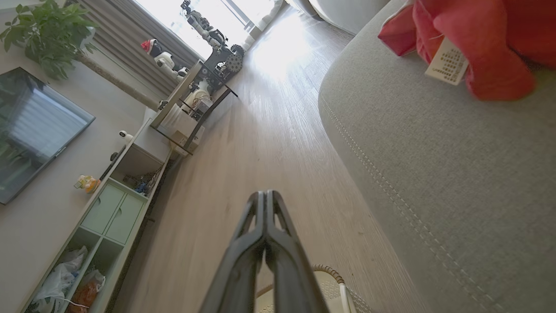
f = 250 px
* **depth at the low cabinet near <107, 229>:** 1.49 metres
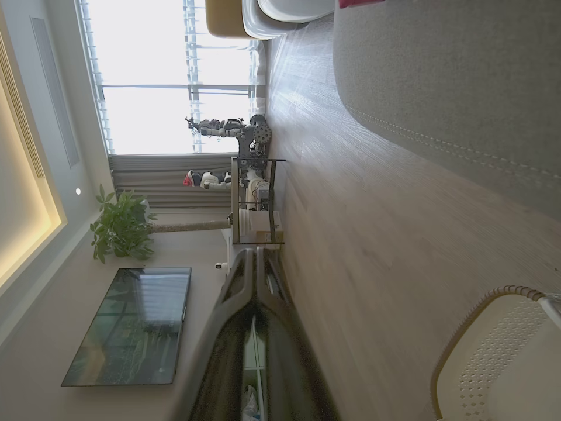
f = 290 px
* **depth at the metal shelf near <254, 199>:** 2.96 metres
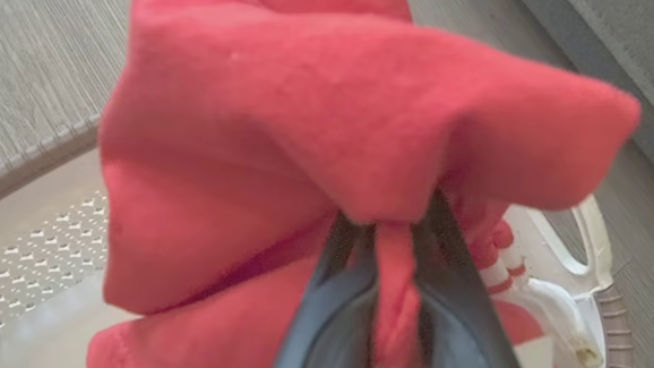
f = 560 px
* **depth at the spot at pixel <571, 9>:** 0.31 metres
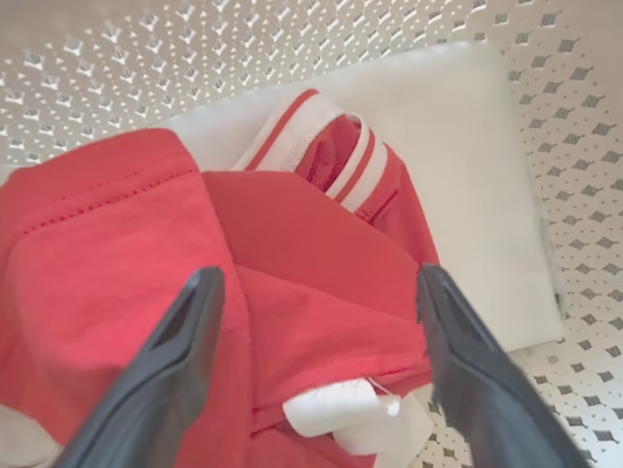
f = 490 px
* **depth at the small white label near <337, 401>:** 0.14 metres
